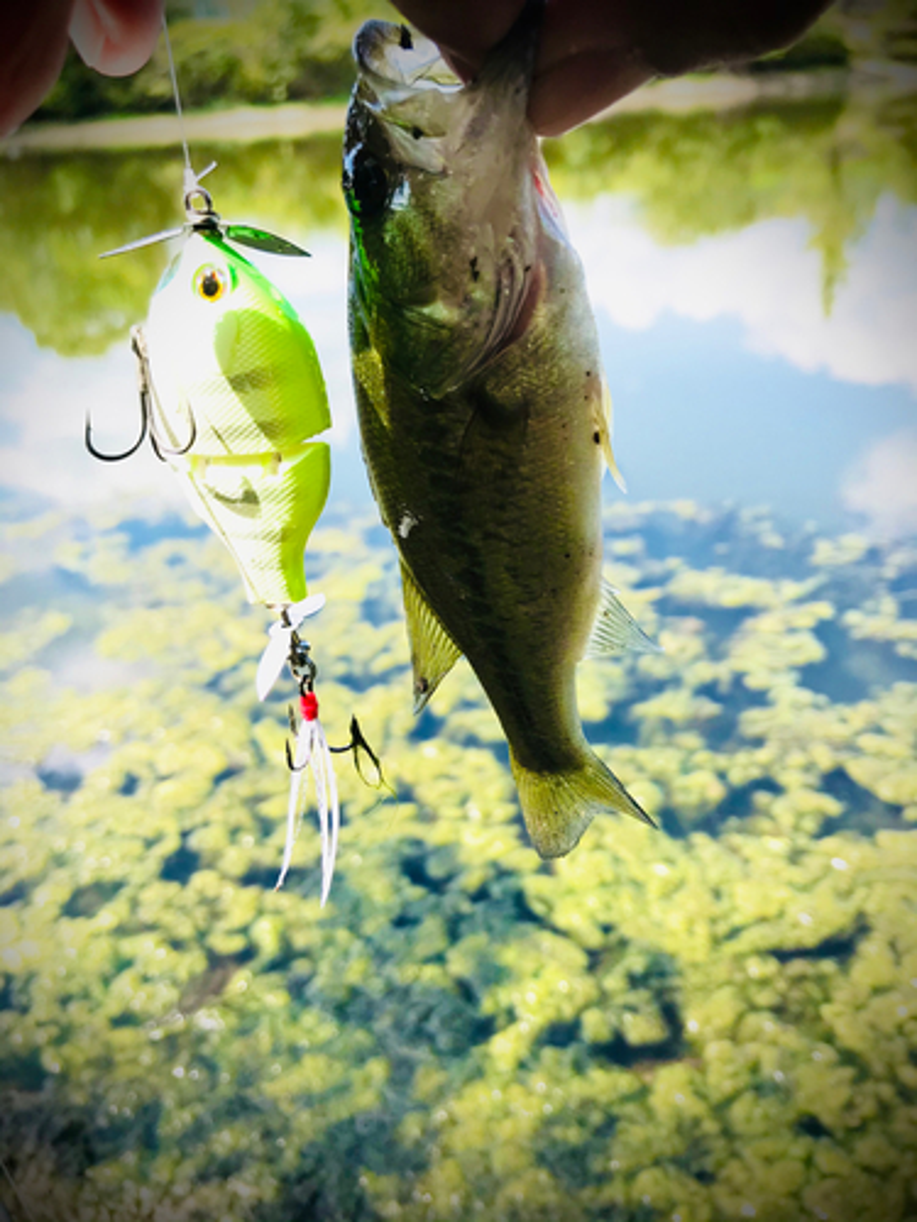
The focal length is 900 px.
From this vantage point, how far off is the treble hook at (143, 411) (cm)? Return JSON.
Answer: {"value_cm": 18.7}
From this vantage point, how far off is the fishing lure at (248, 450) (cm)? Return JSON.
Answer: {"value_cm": 19.0}
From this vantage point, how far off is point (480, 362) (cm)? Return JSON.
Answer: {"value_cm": 14.7}
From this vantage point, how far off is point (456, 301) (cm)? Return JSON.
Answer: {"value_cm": 14.2}
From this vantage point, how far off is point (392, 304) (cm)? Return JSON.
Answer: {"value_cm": 14.5}
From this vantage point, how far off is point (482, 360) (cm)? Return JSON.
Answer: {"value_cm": 14.7}
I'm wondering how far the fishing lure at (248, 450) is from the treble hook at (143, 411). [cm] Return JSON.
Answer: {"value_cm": 2.3}
